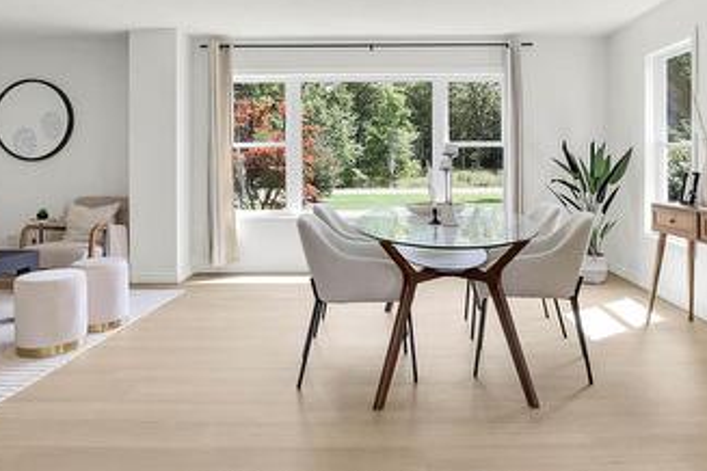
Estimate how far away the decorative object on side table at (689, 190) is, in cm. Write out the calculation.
Opposite edges: (693, 171), (687, 205)
Real span ≈ 22.4 cm
Apparent span = √((693 − 687)² + (205 − 171)²) = 35 px
Focal length ≈ 600 px
Depth = focal length × real span ÷ apparent span = 600 × 22.4 ÷ 35 = 384.0 cm
